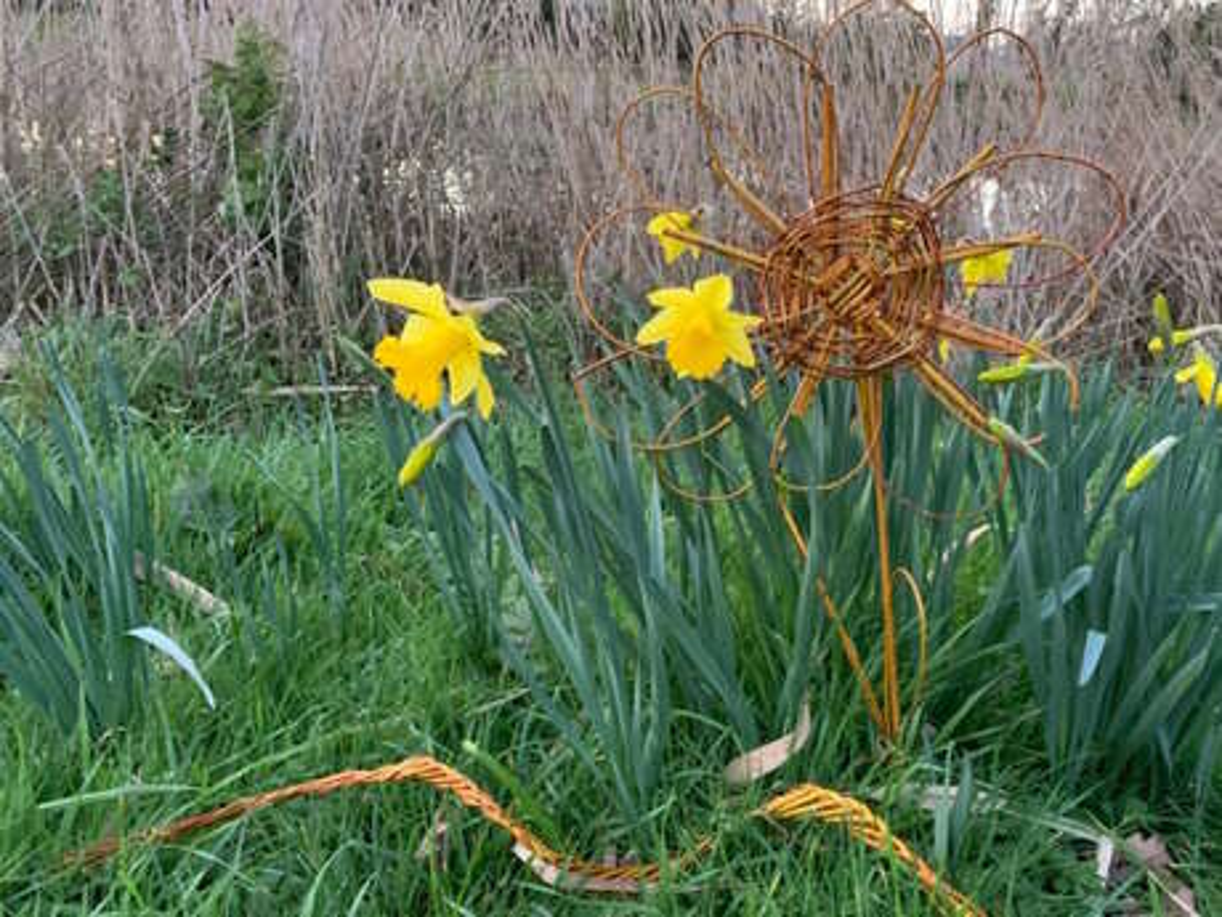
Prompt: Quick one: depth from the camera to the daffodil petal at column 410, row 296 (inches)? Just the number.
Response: 41.0

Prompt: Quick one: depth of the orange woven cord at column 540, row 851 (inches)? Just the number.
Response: 42.9

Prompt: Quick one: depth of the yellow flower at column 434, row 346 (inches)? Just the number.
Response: 40.9

